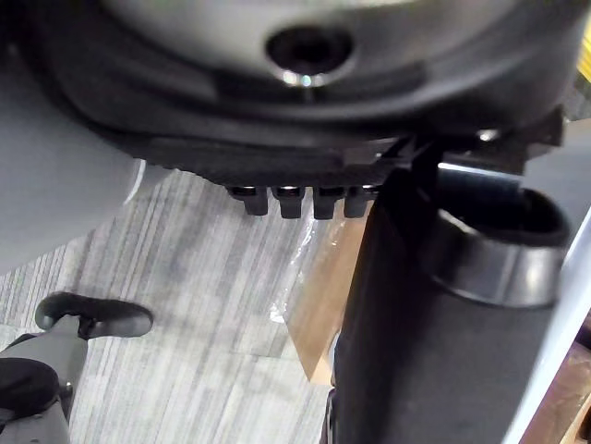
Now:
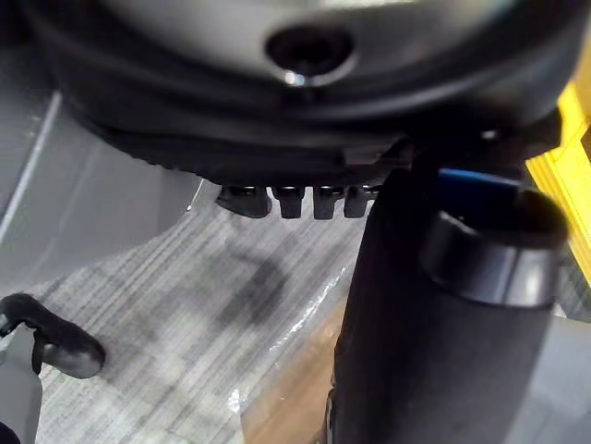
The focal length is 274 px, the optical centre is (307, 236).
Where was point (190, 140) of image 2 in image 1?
on the gripper
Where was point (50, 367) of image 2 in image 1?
[112, 335]
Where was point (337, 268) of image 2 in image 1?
hidden
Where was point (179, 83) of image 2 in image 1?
on the gripper
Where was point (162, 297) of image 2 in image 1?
[170, 252]
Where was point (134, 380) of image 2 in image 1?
[184, 324]
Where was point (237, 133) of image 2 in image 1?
on the gripper
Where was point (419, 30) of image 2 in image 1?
on the gripper
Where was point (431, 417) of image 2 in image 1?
on the gripper
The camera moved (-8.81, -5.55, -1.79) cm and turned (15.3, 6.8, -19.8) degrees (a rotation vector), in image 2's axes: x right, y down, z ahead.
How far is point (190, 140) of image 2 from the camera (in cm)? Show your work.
Same point in image 1: it moves with the camera, so can't triangulate
Depth by eye: about 5.0 cm
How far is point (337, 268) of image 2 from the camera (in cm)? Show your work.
Same point in image 1: hidden, so can't triangulate
Depth by eye: about 69.4 cm
